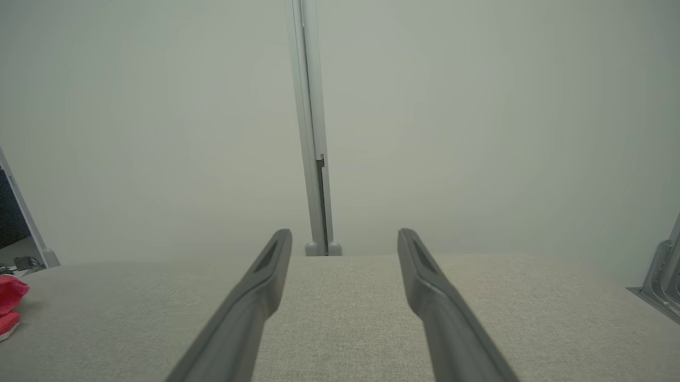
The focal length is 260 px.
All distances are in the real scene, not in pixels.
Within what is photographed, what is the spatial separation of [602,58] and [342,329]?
818mm

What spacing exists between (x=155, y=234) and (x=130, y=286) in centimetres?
47.6

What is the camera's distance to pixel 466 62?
23.60 inches

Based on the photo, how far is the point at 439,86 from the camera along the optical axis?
2.036 feet

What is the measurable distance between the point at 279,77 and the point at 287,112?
84mm

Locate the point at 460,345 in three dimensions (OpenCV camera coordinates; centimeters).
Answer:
(2.9, 3.2, 6.2)

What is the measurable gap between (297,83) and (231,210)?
399 mm

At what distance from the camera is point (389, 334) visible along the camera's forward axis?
0.909 feet

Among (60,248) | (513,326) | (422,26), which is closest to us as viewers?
(513,326)

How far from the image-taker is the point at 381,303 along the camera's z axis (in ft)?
1.068

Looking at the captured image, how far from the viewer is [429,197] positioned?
2.305ft

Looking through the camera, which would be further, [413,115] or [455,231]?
[455,231]

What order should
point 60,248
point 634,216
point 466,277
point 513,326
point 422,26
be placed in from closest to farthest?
point 513,326 → point 466,277 → point 422,26 → point 634,216 → point 60,248

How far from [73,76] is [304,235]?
2.507 ft

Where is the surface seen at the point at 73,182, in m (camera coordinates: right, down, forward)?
(-0.815, -0.089, 0.771)

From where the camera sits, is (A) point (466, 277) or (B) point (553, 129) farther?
(B) point (553, 129)

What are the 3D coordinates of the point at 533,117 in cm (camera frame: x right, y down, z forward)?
(46.7, -22.8, 61.9)

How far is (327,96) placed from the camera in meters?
0.652

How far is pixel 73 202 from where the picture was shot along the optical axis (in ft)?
2.603

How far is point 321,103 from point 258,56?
0.188m

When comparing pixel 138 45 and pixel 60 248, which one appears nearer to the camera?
pixel 138 45

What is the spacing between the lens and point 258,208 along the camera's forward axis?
75.7cm

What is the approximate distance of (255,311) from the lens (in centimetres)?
7.5
